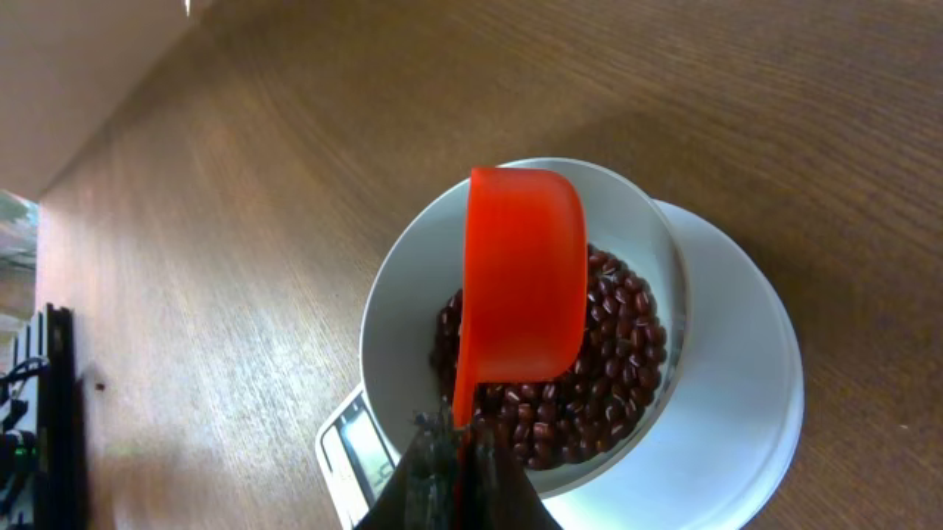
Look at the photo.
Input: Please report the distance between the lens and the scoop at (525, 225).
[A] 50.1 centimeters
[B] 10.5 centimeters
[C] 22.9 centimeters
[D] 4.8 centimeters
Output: B
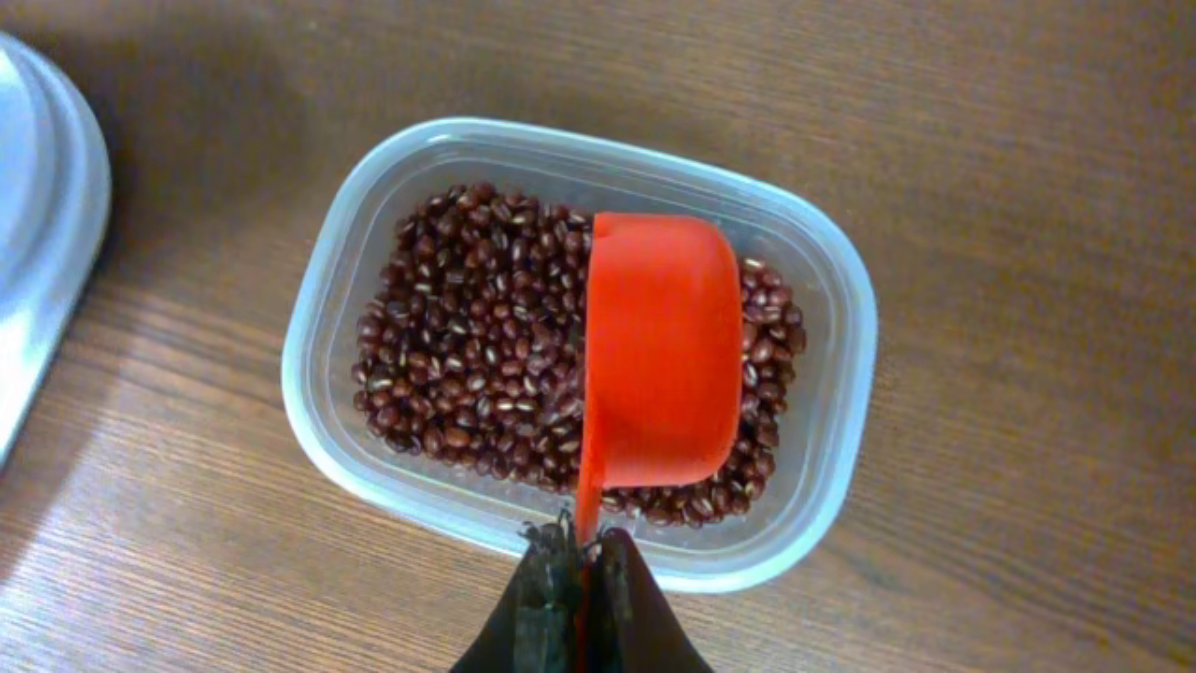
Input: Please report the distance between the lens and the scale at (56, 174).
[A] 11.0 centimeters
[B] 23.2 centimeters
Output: B
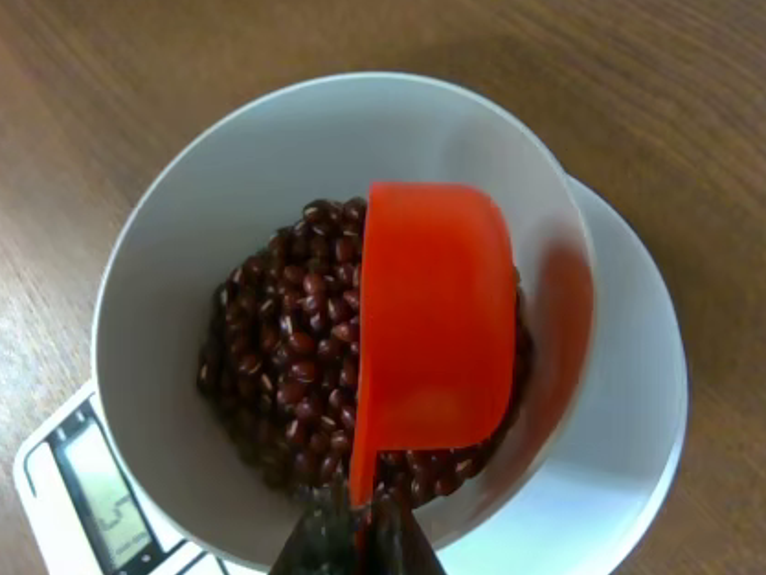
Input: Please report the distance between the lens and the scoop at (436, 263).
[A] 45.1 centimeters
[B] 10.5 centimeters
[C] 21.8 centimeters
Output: B
